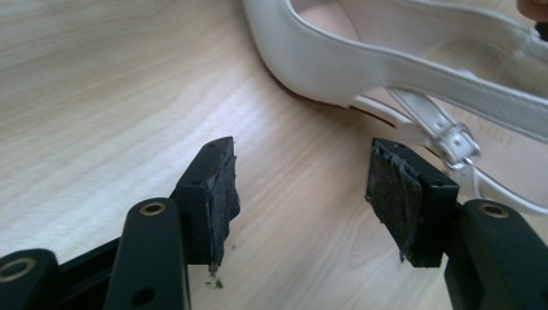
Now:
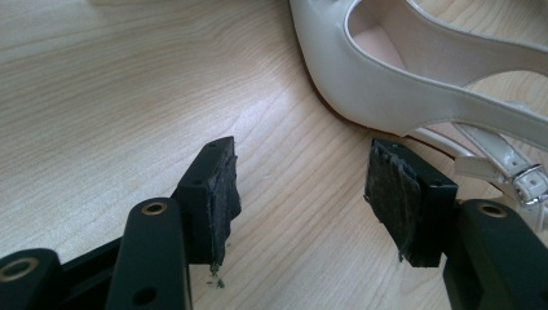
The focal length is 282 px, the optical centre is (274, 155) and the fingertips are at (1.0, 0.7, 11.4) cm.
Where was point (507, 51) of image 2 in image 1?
[450, 16]
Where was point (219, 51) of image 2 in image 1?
[161, 26]
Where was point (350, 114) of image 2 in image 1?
[298, 88]
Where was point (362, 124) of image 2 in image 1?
[310, 98]
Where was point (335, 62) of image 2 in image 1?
[279, 35]
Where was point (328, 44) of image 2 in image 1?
[272, 17]
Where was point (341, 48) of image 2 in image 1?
[283, 19]
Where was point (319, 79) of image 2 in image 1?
[266, 53]
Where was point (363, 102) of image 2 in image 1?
[307, 74]
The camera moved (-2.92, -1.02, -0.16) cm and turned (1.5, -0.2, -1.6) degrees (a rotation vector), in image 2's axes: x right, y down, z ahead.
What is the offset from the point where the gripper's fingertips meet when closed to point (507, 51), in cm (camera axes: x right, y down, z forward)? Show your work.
Same point in image 1: (450, 16)
Lens distortion: small
Corrected for the turn = (450, 16) rotated by (-1.5, 0.2, 1.6) degrees = (453, 30)
Shift in x = 453 - 507 = -54 px
Pixels from centre = 453 - 274 = 179 px
Depth = (focal length × move right - pixels from centre × move ahead) / shift = (282 × (-2.92) - 179 × (-0.16)) / (-54) = (-823.44 - (-28.64)) / (-54) = -794.8 / (-54) = 14.7 cm
Right of the camera ≈ 12.3 cm
Down from the camera ≈ -5.5 cm
From the fingertips = (right, down, depth) - fingertips = (12.3, -5.5, 14.7) - (1.0, 0.7, 11.4) = (11.3, -6.2, 3.3) cm
Is that point where the fingertips would close? no
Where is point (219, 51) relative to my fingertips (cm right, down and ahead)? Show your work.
Same point in image 1: (161, 26)
Lens distortion: small
Corrected for the turn = (161, 26) rotated by (-1.5, 0.2, 1.6) degrees = (167, 32)
Shift in x = 167 - 219 = -52 px
Pixels from centre = 167 - 274 = -107 px
Depth = (focal length × move right - pixels from centre × move ahead) / shift = (282 × (-2.92) - (-107) × (-0.16)) / (-52) = (-823.44 - 17.12) / (-52) = -840.56 / (-52) = 16.2 cm
Right of the camera = (x - centre x) × depth / focal length = (219 - 274) × 16.2 / 282 = -3.2 cm
Down from the camera = (y - centre y) × depth / focal length = (51 - 155) × 16.2 / 282 = -6.0 cm
From the fingertips = (right, down, depth) - fingertips = (-3.2, -6.0, 16.2) - (1.0, 0.7, 11.4) = (-4.2, -6.7, 4.8) cm
Is that point where the fingertips would close? no
